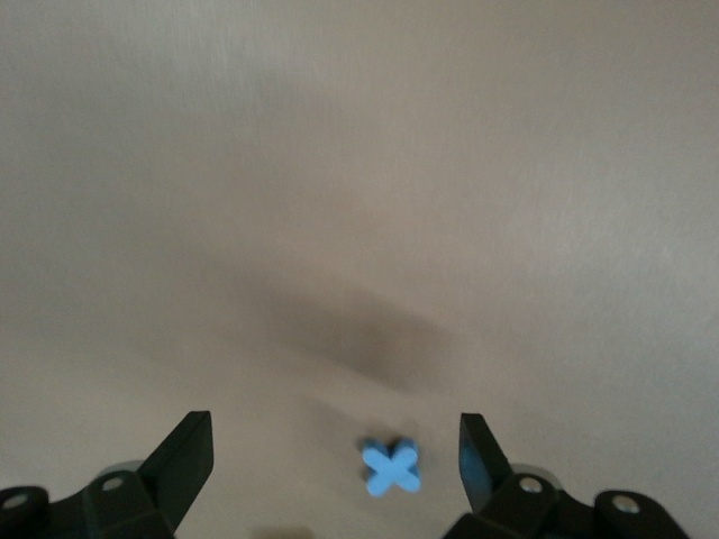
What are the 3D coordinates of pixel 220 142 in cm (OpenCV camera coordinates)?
(-5.7, -5.3, 17.3)

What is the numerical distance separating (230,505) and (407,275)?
0.464 feet

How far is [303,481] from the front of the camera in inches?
7.96

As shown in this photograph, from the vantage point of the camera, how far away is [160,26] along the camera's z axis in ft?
0.544

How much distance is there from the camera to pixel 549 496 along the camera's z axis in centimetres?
10.1

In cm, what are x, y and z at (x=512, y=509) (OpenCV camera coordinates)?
(3.3, 5.2, 9.6)

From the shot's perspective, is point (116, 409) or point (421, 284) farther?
point (116, 409)

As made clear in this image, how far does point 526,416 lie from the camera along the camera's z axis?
0.186m

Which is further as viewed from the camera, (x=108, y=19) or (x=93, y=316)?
(x=93, y=316)

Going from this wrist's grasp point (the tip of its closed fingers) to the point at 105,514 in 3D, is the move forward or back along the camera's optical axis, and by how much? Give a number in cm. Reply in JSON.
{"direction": "back", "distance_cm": 7.2}

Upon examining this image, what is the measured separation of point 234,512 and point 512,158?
204 mm

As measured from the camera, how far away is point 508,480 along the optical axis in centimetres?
11.1

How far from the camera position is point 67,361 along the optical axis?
200 millimetres

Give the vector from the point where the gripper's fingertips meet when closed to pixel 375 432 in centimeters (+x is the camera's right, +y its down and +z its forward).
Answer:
(1.6, 0.9, 3.0)

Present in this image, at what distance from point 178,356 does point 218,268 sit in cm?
4.6

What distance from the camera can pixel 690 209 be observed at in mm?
163

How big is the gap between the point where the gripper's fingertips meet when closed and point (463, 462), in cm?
4.8

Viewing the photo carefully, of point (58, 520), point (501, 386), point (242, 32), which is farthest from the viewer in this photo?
point (501, 386)

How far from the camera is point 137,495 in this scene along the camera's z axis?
3.93 inches

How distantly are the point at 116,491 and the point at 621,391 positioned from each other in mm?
183

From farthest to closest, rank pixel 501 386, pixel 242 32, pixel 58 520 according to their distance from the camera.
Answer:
1. pixel 501 386
2. pixel 242 32
3. pixel 58 520

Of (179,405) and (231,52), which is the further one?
(179,405)

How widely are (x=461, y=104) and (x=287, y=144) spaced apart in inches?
2.69

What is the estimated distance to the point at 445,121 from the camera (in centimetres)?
16.4

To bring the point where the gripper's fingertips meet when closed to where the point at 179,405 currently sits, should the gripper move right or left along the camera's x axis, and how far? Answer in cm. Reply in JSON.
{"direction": "left", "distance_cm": 7.4}

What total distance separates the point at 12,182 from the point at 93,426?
11.6 centimetres

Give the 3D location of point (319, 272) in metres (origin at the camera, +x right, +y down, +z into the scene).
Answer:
(-0.018, -0.001, 0.181)
